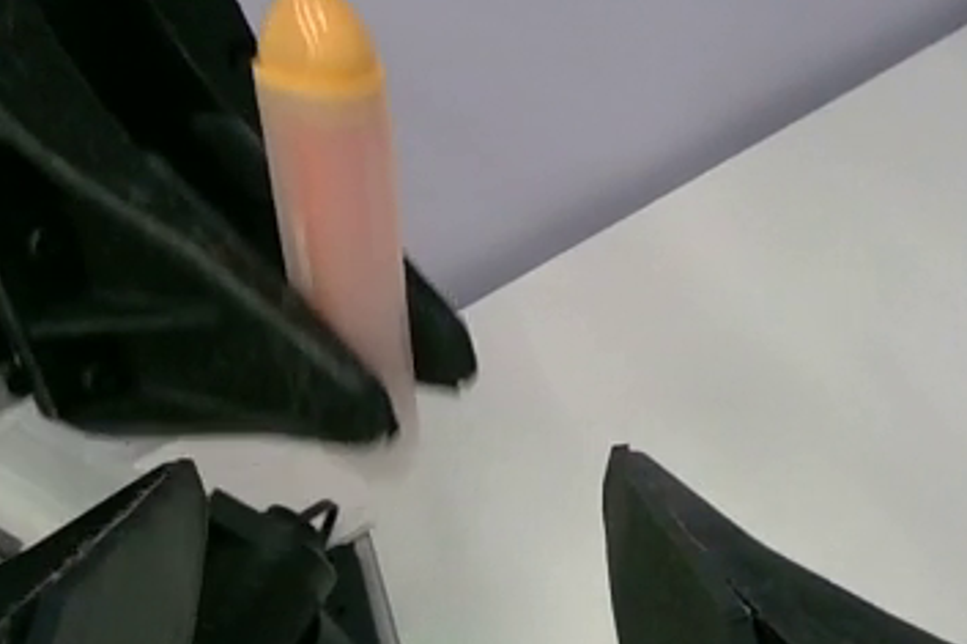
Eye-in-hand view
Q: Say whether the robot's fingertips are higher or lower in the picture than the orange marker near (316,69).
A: lower
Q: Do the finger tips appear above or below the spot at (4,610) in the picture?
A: above
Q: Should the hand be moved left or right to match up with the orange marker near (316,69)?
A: left
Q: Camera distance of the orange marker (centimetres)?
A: 16.2 cm
